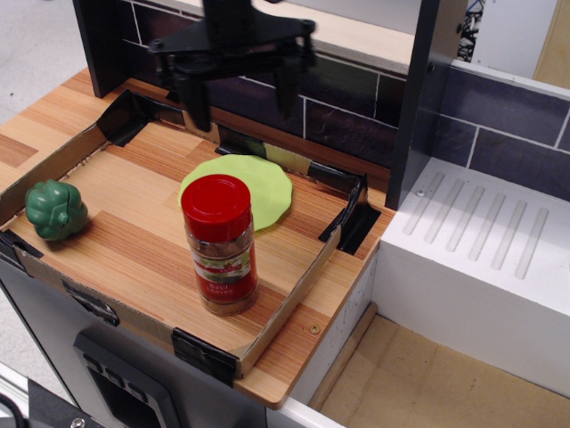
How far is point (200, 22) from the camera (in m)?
0.34
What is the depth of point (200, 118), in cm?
36.4
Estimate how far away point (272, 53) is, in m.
0.35
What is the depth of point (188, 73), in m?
0.34
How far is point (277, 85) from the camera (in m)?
0.38
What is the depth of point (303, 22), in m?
0.34
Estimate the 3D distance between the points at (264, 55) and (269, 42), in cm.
1.9
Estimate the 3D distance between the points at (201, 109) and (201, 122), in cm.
1.2
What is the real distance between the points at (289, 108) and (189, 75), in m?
0.07
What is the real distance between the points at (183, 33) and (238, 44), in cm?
3.9
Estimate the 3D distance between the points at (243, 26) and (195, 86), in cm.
5.0
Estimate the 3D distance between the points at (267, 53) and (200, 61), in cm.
4.3
